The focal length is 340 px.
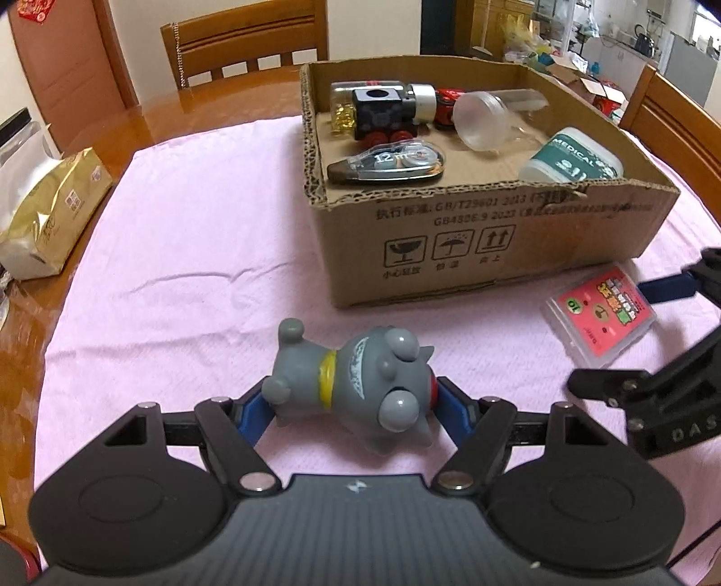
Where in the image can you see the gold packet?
(49, 216)

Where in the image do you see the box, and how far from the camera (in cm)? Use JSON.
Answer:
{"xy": [473, 243], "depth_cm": 15.6}

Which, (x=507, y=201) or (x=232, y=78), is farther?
(x=232, y=78)

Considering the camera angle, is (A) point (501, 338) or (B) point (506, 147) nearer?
(A) point (501, 338)

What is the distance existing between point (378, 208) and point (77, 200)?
30.1 centimetres

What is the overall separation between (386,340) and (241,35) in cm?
79.7

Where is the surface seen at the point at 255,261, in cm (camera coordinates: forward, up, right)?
(20.8, 2.7, -6.5)

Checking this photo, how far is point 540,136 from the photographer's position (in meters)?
0.279

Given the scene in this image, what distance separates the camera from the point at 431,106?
0.253 meters

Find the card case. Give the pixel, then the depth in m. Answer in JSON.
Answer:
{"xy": [599, 315], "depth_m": 0.171}

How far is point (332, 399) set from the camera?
123 mm

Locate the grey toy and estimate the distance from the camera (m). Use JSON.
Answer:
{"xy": [357, 387], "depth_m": 0.117}

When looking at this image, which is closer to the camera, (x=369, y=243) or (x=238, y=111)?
(x=369, y=243)

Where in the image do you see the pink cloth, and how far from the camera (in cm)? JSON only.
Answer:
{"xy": [180, 252], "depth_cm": 21.6}

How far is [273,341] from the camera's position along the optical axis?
6.94 inches

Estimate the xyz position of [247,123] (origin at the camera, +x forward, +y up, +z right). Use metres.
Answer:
(0.329, 0.205, -0.124)

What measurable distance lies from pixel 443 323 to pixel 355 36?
6.635 feet

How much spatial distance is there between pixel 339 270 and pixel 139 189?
25.7 centimetres

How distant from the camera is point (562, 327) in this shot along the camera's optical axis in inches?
6.90

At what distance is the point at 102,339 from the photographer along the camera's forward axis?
17.7 cm

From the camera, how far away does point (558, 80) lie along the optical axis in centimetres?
211.4

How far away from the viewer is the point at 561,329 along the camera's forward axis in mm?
174
